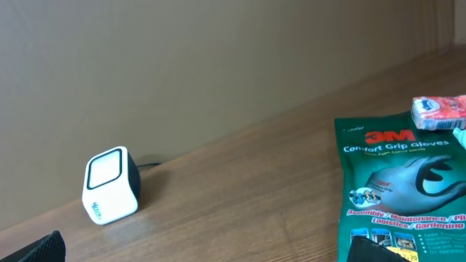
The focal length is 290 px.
Prompt: Q: how far are the fingertips from the packet located at 463,111? Give it in centimetres. Round it. Digits only.
Response: 42

